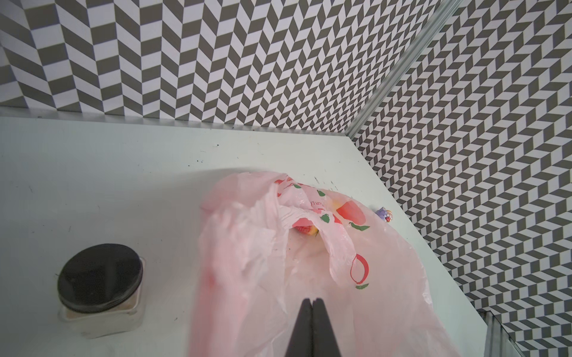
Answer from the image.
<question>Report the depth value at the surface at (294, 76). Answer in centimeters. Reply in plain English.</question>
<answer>The distance from the camera to the surface at (294, 76) is 46.2 cm.</answer>
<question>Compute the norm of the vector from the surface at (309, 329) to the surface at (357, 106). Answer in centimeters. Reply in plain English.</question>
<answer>The direct distance between the surface at (309, 329) and the surface at (357, 106) works out to 73.7 cm.</answer>
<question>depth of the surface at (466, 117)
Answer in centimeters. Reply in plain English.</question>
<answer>Looking through the camera, the surface at (466, 117) is about 56.2 cm away.</answer>
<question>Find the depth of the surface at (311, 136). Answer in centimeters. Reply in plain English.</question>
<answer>The surface at (311, 136) sits 60.6 cm from the camera.</answer>
